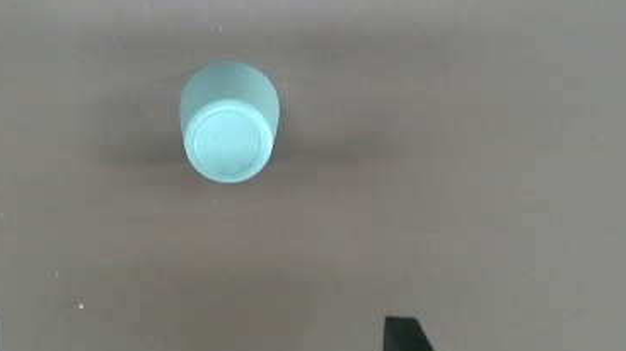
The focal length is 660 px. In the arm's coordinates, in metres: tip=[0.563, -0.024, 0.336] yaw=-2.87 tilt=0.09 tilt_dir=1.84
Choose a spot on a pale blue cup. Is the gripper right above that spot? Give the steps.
Pale blue cup: at (229, 108)
Spot straight below the gripper: (218, 103)
Offset right in the picture ≈ 0.007 m
Offset up in the picture ≈ -0.002 m
Picture right, in the arm's axes = (cos(yaw), sin(yaw)) = (cos(-2.87), sin(-2.87)) = (-0.963, -0.268)
Picture up, in the arm's axes = (-sin(yaw), cos(yaw)) = (0.268, -0.963)
Move = offset right × picture right + offset up × picture up = 0.007 × (-0.963, -0.268) + (-0.002) × (0.268, -0.963) = (-0.007, 0.000) m
Goal = tip + move = (0.563, -0.024) + (-0.007, 0.000) = (0.556, -0.024) m
Distance to move = √((-0.007)² + 0.000²) = 0.007 m
Lined up (within 0.02 m)? 0.007 < 0.02, so yes
